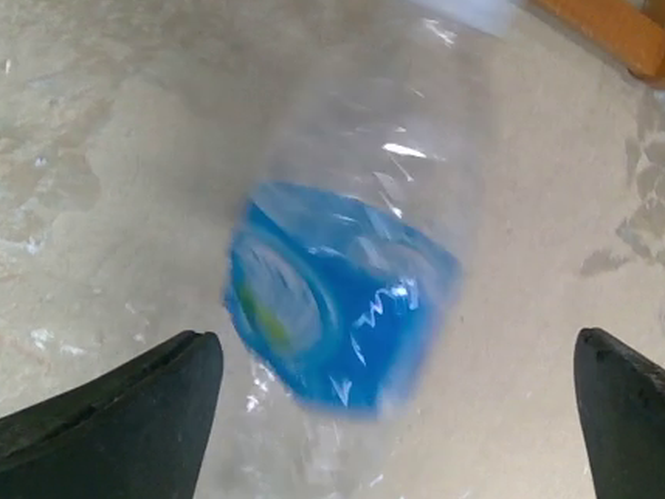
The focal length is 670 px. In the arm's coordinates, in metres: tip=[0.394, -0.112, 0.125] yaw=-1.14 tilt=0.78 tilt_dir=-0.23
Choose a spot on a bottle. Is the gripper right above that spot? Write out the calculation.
Bottle: pixel (312, 279)
Spot straight below the gripper: (350, 308)
Offset right in the picture ~ -0.006 m
Offset up in the picture ~ 0.005 m
Picture right, in the arm's axes = (cos(yaw), sin(yaw)) = (cos(-1.14), sin(-1.14)) = (0.418, -0.909)
Picture up, in the arm's axes = (-sin(yaw), cos(yaw)) = (0.909, 0.418)
Move = offset right * picture right + offset up * picture up = -0.006 * (0.418, -0.909) + 0.005 * (0.909, 0.418) = (0.002, 0.008) m
New position = tip + move = (0.394, -0.112) + (0.002, 0.008) = (0.396, -0.104) m
Distance to move = sqrt(0.002**2 + 0.008**2) = 0.008 m
Lined up (within 0.02 m)? 0.008 < 0.02, so yes
